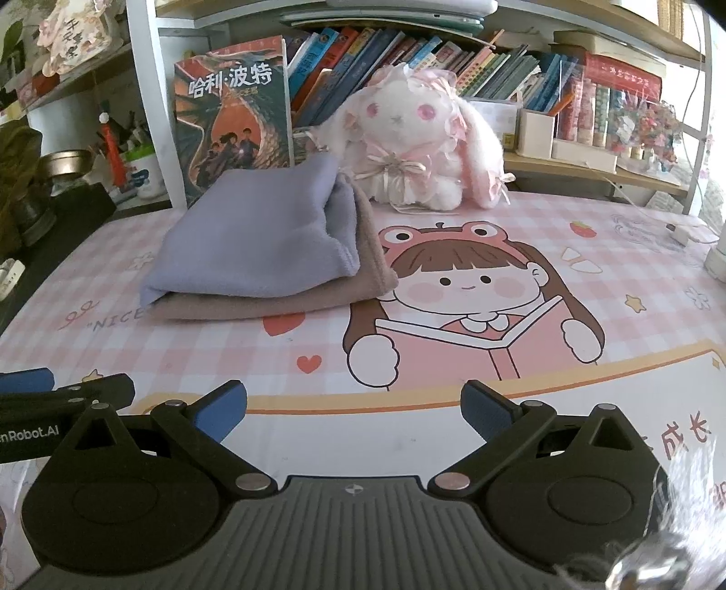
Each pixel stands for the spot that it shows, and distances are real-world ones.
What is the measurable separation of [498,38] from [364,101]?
28.1 centimetres

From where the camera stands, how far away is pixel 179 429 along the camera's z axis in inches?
2.80

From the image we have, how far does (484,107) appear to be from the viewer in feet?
1.32

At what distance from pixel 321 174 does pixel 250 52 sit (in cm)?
20.3

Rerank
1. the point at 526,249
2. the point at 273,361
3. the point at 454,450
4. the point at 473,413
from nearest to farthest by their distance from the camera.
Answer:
the point at 473,413
the point at 454,450
the point at 273,361
the point at 526,249

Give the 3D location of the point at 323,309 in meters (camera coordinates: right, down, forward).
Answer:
(-0.022, 0.005, 0.258)

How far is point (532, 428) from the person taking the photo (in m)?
0.07

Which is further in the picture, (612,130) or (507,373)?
(612,130)

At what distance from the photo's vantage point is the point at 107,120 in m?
0.39

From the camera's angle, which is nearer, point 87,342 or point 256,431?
point 256,431

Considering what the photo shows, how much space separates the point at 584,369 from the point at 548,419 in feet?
0.53

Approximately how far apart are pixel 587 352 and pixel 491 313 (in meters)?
0.08

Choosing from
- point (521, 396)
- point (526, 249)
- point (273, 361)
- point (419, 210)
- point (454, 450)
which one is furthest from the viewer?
point (419, 210)

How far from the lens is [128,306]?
0.927 ft

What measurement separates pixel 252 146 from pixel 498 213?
31.2 cm

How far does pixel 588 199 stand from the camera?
16.91 inches

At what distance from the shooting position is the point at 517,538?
0.126ft

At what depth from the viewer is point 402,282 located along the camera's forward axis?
0.910ft

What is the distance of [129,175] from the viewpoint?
0.48 metres

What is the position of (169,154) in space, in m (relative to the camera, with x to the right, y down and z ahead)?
(-0.269, -0.217, 0.408)

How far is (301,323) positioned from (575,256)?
278 millimetres

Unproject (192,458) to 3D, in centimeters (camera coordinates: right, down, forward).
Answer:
(-3.4, 3.3, 6.1)

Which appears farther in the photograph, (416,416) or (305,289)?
(305,289)
